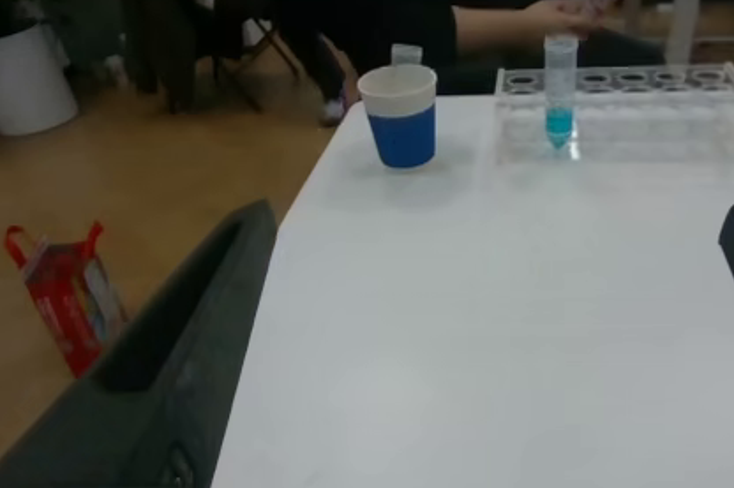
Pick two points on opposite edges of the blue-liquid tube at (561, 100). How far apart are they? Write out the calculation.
True span ≈ 10.6 cm
Edge pixels: (561, 36), (561, 147)
Span in the image = 147 - 36 = 111 px
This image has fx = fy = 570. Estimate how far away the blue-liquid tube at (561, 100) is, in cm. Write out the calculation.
Distance from the camera = focal length * true span / span in the image = 570 * 10.6 / 111 = 54.4 cm
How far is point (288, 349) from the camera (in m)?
0.418
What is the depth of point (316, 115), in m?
2.393
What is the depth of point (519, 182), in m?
0.564
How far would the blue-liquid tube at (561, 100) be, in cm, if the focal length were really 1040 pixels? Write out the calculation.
Distance from the camera = focal length * true span / span in the image = 1040 * 10.6 / 111 = 99.3 cm
